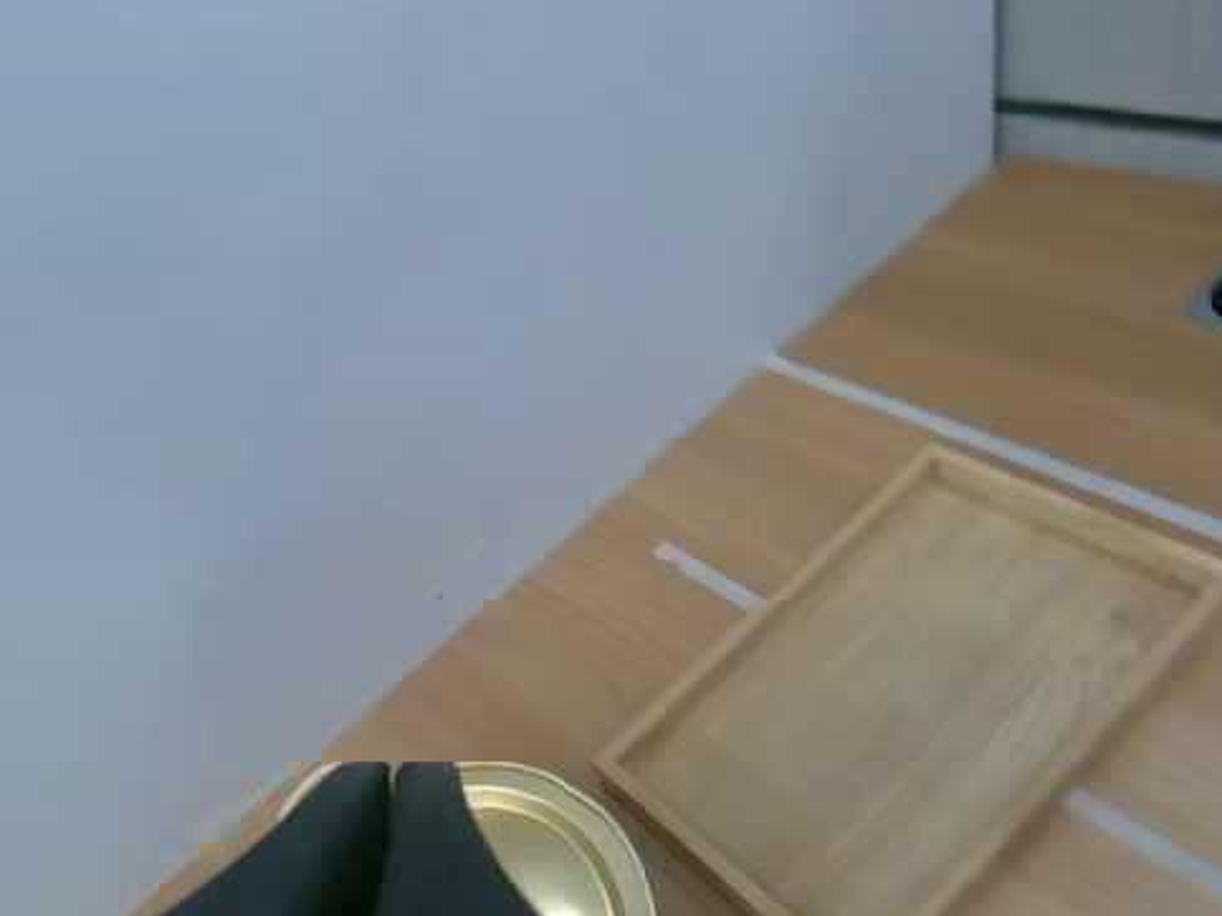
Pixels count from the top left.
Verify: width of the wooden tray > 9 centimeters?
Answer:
Yes.
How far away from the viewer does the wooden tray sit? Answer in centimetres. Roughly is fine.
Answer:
Maybe 47 centimeters.
